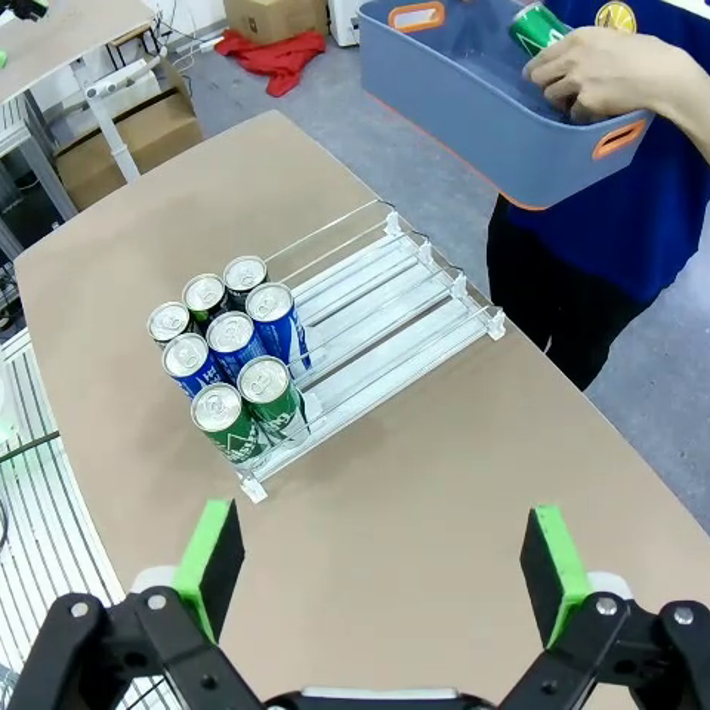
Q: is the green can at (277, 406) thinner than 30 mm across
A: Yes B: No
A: B
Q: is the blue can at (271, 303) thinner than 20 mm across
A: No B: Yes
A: A
